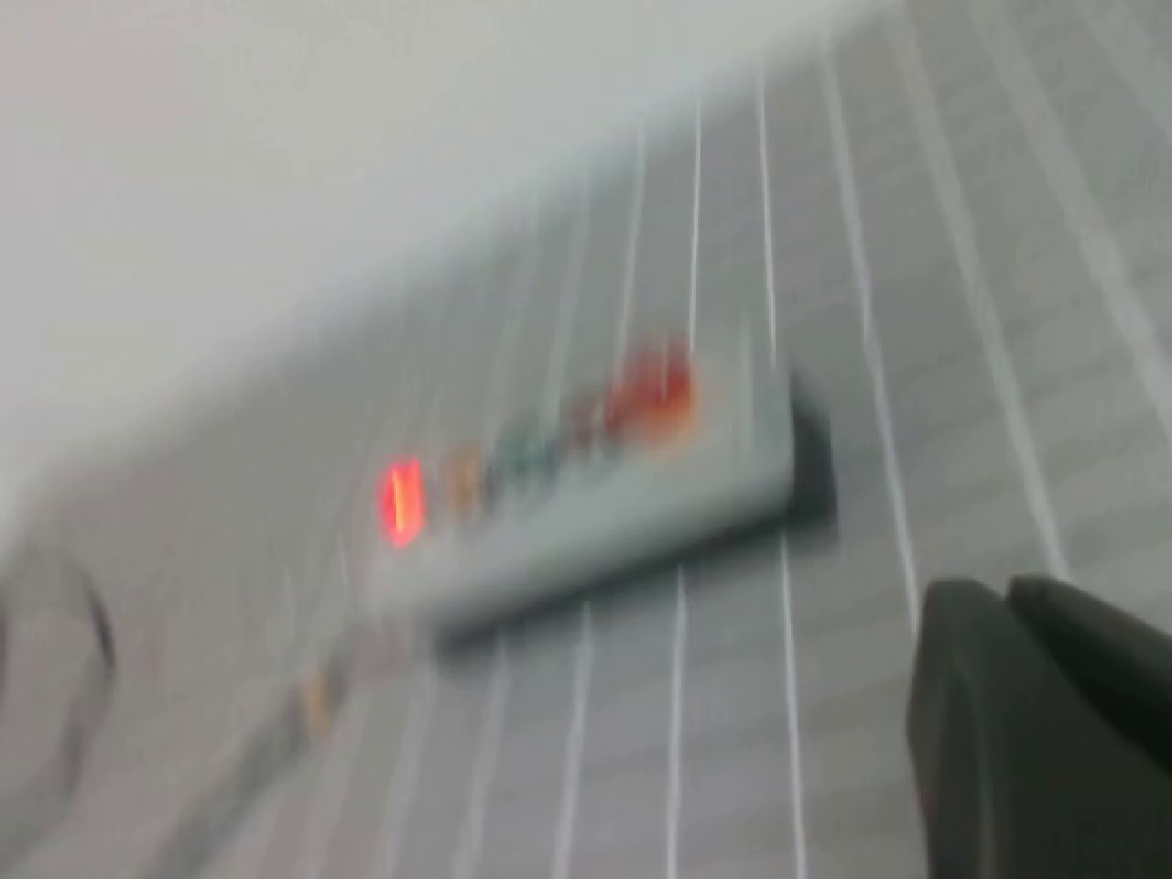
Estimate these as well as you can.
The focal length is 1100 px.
Should the glowing button located at (x=400, y=499) go left or right if it is to be horizontally centred in this photo?
Right

Left or right: which way does the glowing button located at (x=400, y=499) travel to reach the box located at (x=625, y=520) in this shot?
Right

